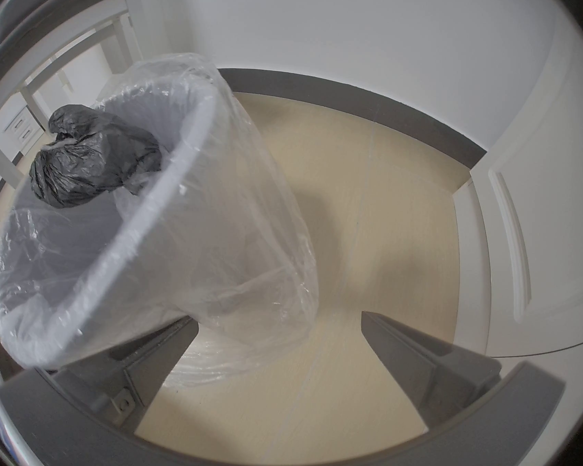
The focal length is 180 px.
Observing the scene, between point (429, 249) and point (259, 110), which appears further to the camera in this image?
point (259, 110)

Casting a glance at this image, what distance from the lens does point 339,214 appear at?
0.335 meters

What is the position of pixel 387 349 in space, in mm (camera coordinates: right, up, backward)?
(45, -54, -68)

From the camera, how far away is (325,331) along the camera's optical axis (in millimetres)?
244

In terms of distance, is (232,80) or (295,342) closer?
(295,342)

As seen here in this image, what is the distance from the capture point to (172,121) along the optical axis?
10.8 cm

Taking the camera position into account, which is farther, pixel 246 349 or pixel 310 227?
pixel 310 227

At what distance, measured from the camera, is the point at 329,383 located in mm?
208

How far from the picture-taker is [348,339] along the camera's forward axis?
0.785ft

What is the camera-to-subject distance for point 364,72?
1.244 feet

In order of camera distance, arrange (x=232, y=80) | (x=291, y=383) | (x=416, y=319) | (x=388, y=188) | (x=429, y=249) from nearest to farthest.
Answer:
1. (x=291, y=383)
2. (x=416, y=319)
3. (x=429, y=249)
4. (x=388, y=188)
5. (x=232, y=80)

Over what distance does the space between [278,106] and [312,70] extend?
16.0cm

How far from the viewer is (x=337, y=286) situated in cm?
27.6

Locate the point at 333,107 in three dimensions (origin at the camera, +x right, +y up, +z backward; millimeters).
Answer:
(147, 414, -507)

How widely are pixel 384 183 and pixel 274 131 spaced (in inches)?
12.32

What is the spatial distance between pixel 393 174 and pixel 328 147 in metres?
0.176

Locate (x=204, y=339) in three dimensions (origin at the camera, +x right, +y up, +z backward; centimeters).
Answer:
(-12.2, -15.3, -21.3)

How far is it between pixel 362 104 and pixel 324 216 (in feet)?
1.409

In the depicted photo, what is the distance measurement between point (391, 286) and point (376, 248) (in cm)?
7.3

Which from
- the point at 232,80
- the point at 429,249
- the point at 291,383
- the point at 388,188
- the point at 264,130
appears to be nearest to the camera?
the point at 291,383

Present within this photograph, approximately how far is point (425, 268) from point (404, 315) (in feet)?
0.345

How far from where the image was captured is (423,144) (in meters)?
0.479

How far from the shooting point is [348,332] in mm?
244
